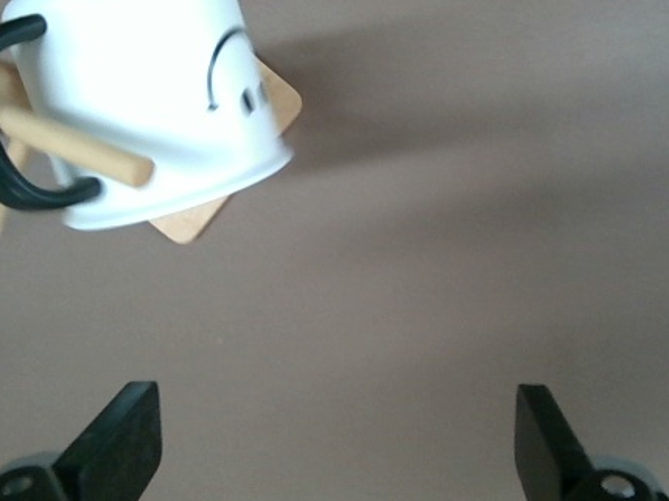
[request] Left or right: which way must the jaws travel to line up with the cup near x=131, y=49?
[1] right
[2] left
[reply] 2
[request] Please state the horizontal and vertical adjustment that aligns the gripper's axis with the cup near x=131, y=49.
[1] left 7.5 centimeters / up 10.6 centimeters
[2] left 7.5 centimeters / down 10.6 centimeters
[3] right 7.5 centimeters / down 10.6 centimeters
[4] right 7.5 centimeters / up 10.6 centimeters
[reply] 1
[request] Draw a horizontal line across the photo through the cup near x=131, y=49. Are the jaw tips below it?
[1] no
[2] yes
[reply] 2
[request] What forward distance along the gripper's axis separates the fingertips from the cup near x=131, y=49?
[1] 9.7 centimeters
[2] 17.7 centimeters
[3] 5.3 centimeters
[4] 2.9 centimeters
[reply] 3
